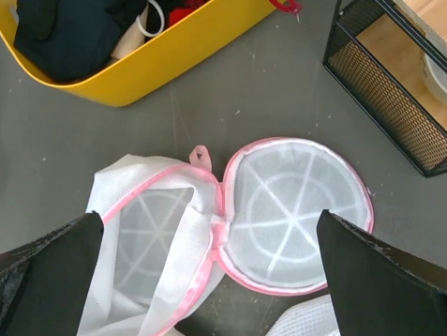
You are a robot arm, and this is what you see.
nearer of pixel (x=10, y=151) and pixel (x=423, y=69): pixel (x=423, y=69)
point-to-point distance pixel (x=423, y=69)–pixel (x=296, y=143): 142 millimeters
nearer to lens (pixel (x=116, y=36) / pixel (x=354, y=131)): pixel (x=116, y=36)
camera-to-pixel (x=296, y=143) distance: 376 millimeters
